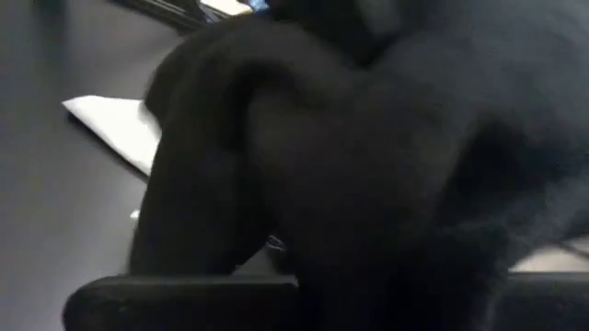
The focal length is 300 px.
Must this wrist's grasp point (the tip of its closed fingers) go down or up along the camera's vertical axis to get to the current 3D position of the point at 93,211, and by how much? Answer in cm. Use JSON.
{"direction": "down", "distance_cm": 2.5}

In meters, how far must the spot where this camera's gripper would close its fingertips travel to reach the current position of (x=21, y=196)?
0.274

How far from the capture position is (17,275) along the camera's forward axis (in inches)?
8.48

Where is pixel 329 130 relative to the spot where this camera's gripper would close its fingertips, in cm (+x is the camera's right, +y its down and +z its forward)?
(-0.2, -2.6, -4.3)

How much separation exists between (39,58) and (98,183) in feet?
0.604

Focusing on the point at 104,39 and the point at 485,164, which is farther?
the point at 104,39

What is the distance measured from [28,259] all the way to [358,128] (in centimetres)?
27.8

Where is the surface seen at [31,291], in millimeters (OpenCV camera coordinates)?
(-188, 92, 213)

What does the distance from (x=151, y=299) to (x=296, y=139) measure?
4.4 centimetres

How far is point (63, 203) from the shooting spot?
257 mm

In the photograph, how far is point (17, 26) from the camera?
13.96 inches

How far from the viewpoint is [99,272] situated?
0.780 ft

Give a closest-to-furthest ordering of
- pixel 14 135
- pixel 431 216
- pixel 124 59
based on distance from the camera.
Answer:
pixel 431 216, pixel 14 135, pixel 124 59

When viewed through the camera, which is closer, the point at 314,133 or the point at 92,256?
the point at 314,133

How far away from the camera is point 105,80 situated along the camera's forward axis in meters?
0.359

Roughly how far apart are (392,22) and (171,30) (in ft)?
1.627

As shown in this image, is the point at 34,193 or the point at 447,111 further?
the point at 34,193

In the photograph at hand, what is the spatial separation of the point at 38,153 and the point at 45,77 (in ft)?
0.351

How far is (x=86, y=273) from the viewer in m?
0.234

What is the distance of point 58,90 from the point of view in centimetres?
32.4

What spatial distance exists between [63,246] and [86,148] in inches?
4.09

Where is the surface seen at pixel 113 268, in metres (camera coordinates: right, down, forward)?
(-0.147, 0.086, 0.244)

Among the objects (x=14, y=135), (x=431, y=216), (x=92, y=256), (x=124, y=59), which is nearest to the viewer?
(x=431, y=216)

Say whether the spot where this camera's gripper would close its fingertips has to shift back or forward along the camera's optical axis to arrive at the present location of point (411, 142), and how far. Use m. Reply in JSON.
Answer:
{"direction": "back", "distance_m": 0.049}

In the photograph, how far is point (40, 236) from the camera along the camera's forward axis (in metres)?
0.236

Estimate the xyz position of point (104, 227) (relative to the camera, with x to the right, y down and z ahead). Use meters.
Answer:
(-0.165, 0.056, 0.260)

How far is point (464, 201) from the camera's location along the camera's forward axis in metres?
0.061
